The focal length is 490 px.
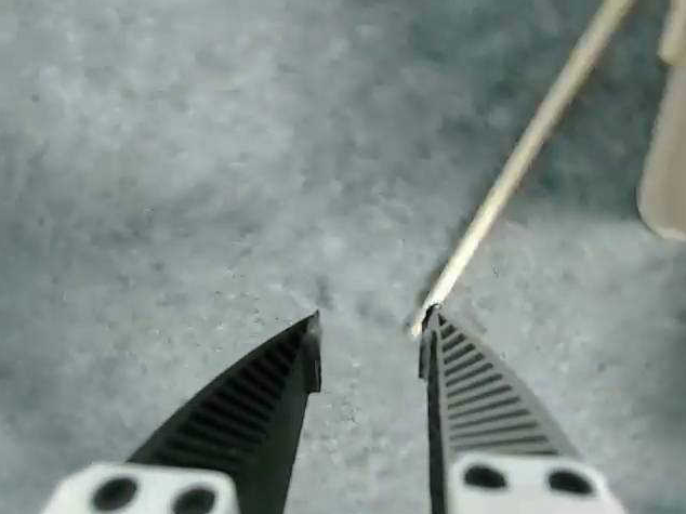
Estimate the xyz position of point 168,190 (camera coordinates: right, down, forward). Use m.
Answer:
(-0.071, -0.027, 0.198)

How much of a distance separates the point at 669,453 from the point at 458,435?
20.5 centimetres

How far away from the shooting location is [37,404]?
9.75 inches

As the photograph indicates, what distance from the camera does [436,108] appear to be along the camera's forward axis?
0.584 feet

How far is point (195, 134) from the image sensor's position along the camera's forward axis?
189 millimetres

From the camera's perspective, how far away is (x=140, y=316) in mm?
223

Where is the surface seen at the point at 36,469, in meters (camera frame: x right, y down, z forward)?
(-0.166, 0.115, 0.265)

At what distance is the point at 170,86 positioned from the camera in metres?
0.18

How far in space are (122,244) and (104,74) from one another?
0.07 m

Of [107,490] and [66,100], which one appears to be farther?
[66,100]

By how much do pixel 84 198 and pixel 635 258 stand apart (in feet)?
0.73

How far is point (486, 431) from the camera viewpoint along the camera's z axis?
8.7 centimetres

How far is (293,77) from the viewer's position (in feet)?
0.58

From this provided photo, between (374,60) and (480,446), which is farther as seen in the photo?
(374,60)

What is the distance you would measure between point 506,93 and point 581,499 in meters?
0.14

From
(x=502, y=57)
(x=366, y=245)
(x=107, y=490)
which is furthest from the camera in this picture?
(x=366, y=245)

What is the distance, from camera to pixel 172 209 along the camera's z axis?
0.20m
